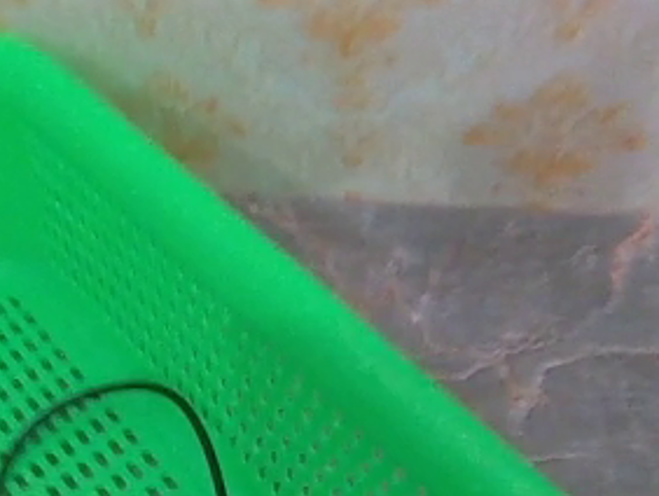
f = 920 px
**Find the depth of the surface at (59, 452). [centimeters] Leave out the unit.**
30.9

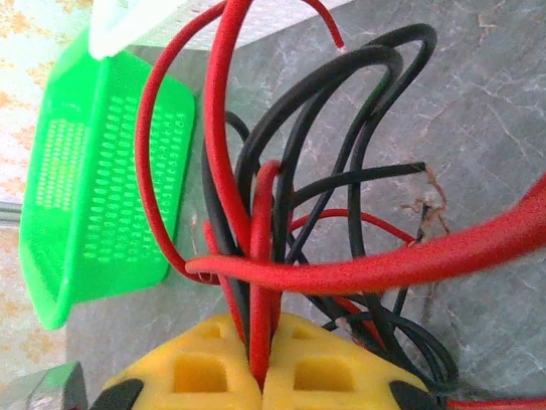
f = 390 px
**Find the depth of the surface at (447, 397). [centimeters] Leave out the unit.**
15.6

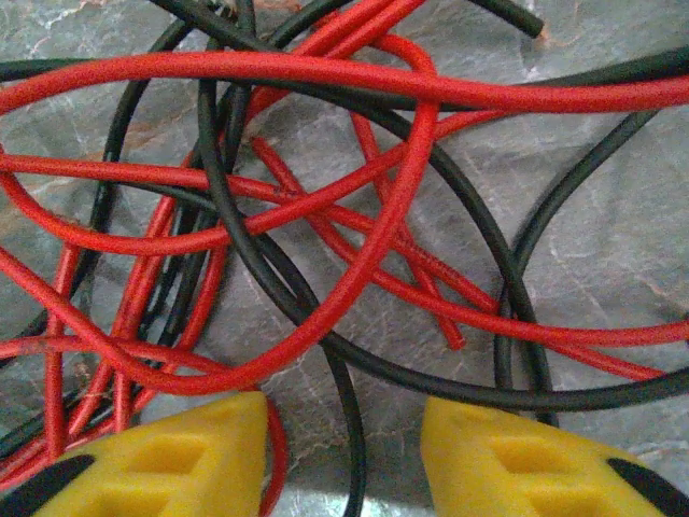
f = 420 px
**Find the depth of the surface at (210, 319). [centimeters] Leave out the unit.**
9.7

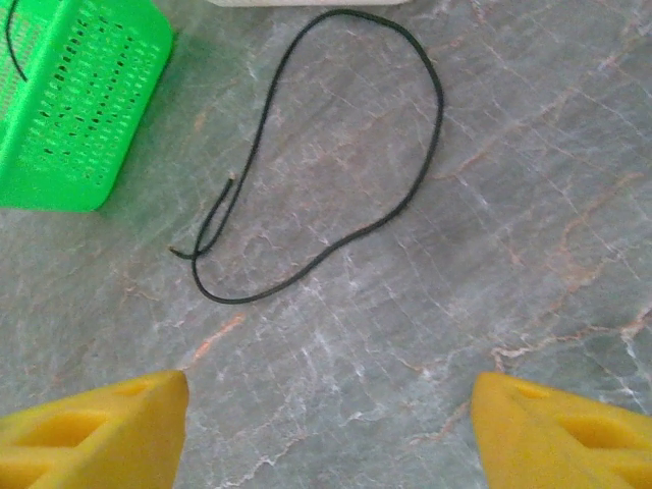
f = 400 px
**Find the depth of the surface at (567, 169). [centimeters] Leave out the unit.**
17.3

